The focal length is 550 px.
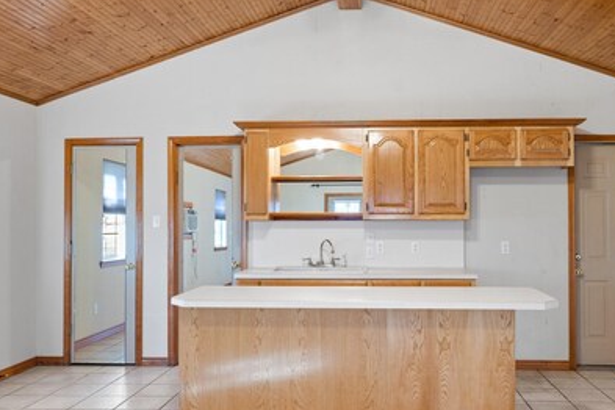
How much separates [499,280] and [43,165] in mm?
4343

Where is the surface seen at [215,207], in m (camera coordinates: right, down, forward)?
(-1.01, 0.02, 6.25)

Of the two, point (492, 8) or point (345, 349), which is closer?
point (345, 349)

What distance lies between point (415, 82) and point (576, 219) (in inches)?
75.2

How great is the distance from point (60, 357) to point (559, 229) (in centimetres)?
468

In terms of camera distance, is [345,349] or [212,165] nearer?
[345,349]

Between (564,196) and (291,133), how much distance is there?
2471mm

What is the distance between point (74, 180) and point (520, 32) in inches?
168

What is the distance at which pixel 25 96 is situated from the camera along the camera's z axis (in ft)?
16.9

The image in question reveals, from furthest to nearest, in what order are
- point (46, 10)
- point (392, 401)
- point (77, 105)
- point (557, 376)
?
point (77, 105) > point (557, 376) > point (46, 10) > point (392, 401)

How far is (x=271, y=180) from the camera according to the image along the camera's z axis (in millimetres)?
4848

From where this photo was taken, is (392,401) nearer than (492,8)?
Yes

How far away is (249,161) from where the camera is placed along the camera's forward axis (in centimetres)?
481

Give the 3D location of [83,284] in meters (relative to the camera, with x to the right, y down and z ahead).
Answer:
(-2.11, 0.75, 5.49)

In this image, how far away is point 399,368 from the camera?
3098 millimetres

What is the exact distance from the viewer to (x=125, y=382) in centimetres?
472

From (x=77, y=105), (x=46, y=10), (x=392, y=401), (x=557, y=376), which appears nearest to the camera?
(x=392, y=401)

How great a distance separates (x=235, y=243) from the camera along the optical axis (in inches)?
208

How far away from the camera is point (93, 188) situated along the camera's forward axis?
5469 millimetres

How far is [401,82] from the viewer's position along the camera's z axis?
495cm

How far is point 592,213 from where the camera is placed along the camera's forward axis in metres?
4.72

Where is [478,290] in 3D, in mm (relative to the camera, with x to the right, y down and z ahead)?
(1057, 527, 3324)

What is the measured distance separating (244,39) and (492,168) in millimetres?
2559
